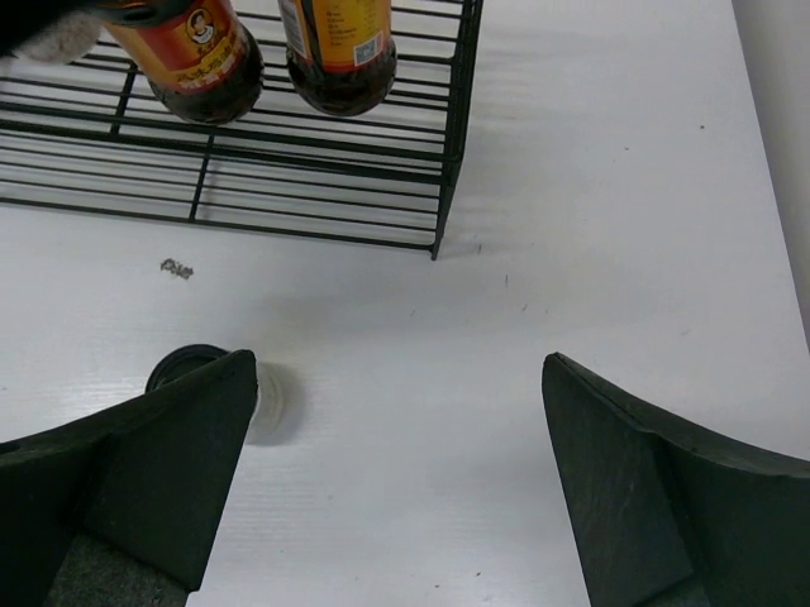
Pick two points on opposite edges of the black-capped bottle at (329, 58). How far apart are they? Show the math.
Physical span: about 6.1 cm
Edges: (287, 58), (396, 58)
Span in pixels = 396 - 287 = 109 px
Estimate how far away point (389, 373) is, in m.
0.411
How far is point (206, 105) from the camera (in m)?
0.282
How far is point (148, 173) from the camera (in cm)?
44.1
